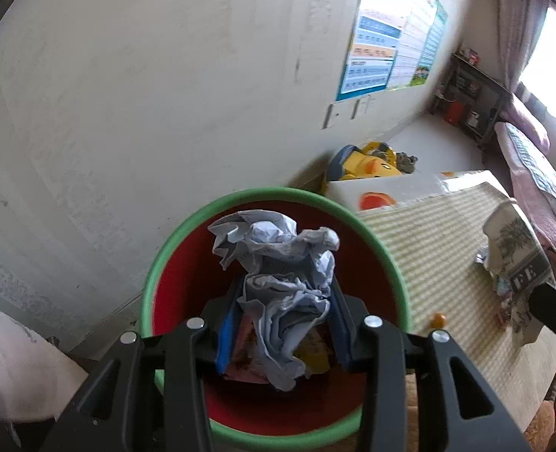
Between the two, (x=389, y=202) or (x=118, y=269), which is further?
(x=118, y=269)

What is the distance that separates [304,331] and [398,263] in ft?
0.65

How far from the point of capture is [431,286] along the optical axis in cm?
22.7

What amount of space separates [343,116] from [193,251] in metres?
0.69

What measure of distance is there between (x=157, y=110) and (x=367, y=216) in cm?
33.5

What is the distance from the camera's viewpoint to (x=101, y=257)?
14.26 inches

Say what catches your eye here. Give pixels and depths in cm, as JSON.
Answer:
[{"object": "green-rimmed red bin", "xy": [166, 255], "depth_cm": 20.3}]

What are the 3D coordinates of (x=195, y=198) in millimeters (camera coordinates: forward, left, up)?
(478, 177, 59)

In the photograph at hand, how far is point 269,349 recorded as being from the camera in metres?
0.09

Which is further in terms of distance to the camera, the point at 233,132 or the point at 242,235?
the point at 233,132

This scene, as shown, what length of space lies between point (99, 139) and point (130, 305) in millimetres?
460

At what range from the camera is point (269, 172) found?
61.9 cm

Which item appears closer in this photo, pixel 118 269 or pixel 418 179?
pixel 418 179

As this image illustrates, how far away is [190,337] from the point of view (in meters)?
0.07

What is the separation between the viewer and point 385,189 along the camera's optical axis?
31.4cm

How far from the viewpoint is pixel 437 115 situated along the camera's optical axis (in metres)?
1.79

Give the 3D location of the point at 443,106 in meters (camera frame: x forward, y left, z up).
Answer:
(1.696, -1.682, 1.217)

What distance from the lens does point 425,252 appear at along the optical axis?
0.835ft
